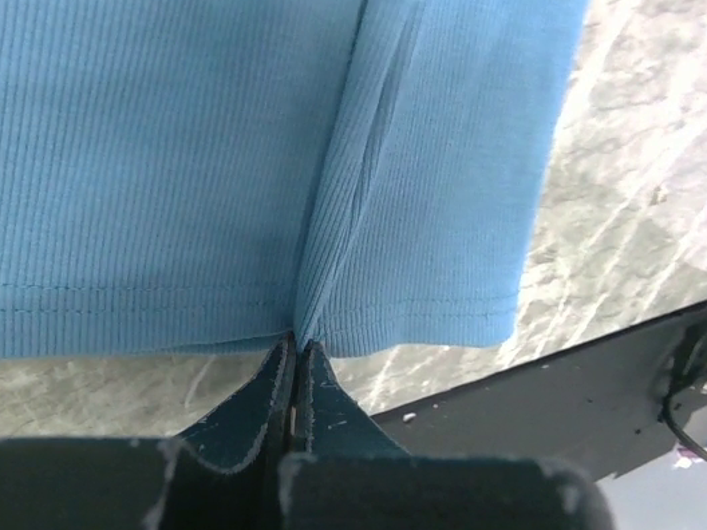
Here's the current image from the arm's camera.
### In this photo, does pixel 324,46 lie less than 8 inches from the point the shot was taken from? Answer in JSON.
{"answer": true}

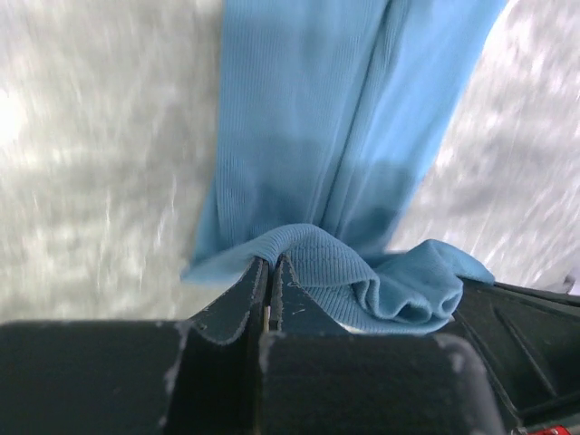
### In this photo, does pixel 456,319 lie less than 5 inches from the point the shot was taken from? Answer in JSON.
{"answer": false}

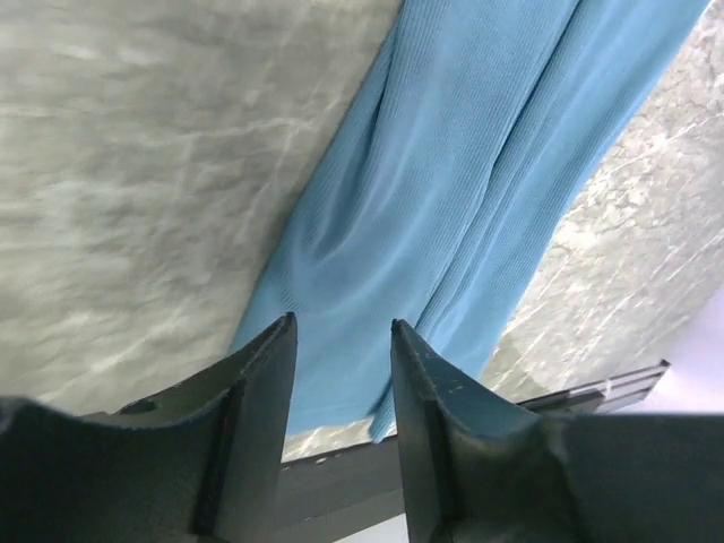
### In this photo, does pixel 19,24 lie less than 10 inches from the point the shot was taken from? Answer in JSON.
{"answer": true}

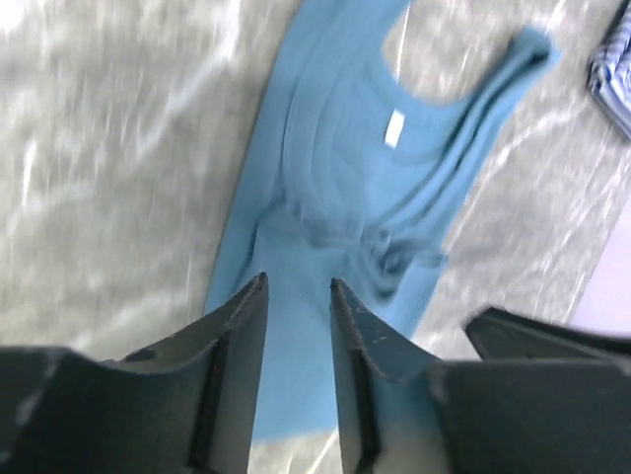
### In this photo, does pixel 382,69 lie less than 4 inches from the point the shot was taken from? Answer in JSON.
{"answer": false}

